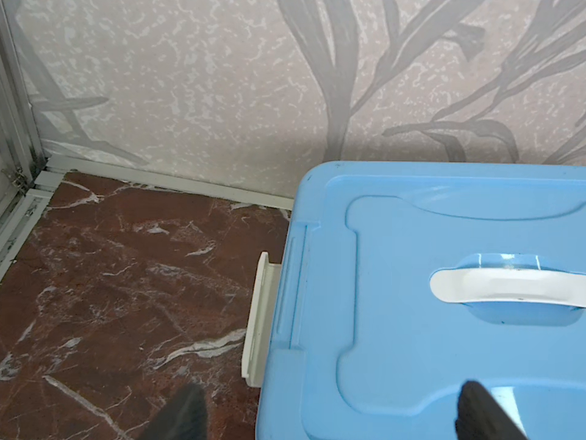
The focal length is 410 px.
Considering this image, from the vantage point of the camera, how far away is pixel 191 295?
0.485m

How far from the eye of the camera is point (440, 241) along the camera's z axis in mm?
322

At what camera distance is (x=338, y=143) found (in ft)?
1.785

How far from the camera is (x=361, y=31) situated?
426 mm

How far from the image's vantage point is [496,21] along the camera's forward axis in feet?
1.327

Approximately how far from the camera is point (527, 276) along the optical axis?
297 mm

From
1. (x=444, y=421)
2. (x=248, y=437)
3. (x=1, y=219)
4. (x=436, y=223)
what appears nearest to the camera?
(x=444, y=421)

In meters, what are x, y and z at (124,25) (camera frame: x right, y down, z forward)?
(-0.179, -0.197, 0.440)

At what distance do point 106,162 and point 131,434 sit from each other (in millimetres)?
334

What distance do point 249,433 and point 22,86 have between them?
0.439m

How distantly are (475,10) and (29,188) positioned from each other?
57.5cm

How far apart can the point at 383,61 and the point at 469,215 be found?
20.7cm

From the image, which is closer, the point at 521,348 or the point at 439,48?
the point at 521,348

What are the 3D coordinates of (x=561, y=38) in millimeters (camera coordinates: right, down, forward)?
(300, -189, 412)

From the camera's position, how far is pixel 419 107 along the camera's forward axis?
492 millimetres

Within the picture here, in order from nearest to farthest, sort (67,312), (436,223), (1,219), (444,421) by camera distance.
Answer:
(444,421) < (436,223) < (67,312) < (1,219)

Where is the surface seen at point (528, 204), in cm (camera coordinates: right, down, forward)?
(20.7, -1.3, 34.1)

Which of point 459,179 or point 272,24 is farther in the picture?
point 272,24

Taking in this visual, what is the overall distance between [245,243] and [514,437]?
18.55 inches

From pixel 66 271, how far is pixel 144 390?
0.153 m

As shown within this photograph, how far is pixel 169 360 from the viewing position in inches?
17.38

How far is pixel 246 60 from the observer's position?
462 mm

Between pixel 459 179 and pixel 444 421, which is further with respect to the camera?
pixel 459 179
